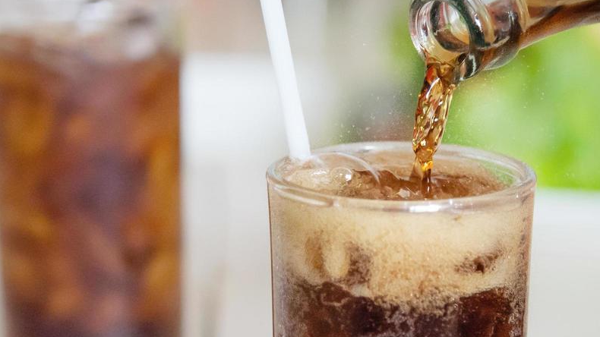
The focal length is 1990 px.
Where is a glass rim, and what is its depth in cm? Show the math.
Location: (411, 205)
Edge pixels: (266, 178), (535, 181)
Span in pixels = √((535 - 266)² + (181 - 178)²) = 269 px
Real span ≈ 6.4 cm
Depth = focal length × real span / span in pixels = 1990 × 6.4 / 269 = 47.3 cm
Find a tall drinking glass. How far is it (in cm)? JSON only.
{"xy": [87, 195], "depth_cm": 63.0}
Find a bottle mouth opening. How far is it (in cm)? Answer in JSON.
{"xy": [443, 28], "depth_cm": 49.5}
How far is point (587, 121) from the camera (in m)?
0.85
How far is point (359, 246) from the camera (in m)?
0.46
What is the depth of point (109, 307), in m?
0.64
